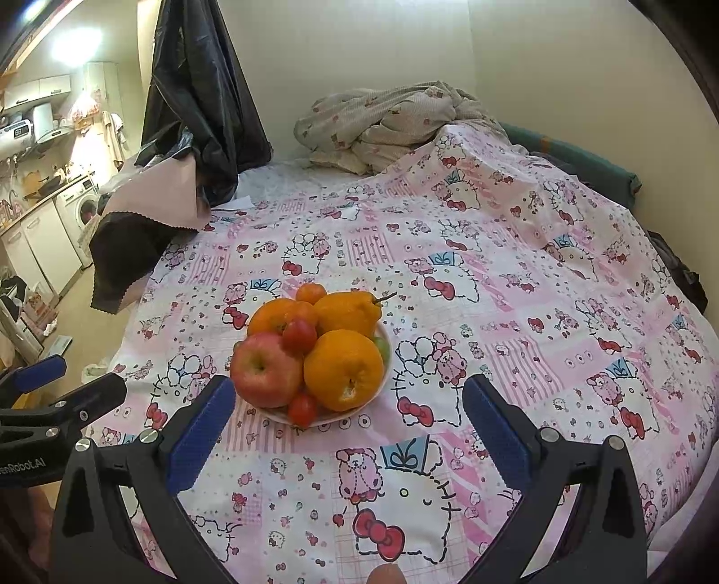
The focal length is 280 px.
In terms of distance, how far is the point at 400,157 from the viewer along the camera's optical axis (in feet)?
2.704

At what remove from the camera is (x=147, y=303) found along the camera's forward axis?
439 millimetres

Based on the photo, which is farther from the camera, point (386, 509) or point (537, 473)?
point (386, 509)

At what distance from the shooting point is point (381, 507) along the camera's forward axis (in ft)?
0.672

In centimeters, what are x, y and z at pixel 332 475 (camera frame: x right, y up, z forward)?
(-1.6, -17.7, 23.7)

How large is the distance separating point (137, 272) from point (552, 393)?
0.751 meters

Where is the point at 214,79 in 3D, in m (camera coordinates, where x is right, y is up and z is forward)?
(-0.454, 0.743, 0.632)

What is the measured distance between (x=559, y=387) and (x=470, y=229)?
41.2 cm

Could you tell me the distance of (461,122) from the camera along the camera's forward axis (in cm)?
77.7

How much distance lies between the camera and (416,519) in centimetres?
18.8

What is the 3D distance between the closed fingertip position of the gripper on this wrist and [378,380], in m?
0.144

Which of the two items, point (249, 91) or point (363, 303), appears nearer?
point (363, 303)

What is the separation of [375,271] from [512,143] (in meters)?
1.072

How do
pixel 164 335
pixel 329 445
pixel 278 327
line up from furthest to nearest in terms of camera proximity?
pixel 164 335
pixel 278 327
pixel 329 445

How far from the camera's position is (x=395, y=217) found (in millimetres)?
617

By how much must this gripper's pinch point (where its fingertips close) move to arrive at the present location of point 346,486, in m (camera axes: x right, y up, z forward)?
(-0.003, -0.148, 0.097)

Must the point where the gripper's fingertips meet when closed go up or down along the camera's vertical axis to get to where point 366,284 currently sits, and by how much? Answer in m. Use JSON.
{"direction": "up", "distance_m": 0.061}

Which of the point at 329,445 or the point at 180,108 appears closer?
the point at 329,445

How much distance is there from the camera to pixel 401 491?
0.707 feet

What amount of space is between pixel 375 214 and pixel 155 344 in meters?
0.540

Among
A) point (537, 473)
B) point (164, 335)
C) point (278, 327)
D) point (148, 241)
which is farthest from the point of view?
point (148, 241)

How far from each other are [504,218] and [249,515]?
0.741 meters

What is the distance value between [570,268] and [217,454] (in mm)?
683

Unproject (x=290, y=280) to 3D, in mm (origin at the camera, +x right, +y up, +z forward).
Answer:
(-106, 33, 495)

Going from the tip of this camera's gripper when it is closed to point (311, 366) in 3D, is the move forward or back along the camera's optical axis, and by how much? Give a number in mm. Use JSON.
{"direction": "forward", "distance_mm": 128}

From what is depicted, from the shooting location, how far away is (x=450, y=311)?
387 millimetres

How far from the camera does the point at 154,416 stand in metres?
0.272
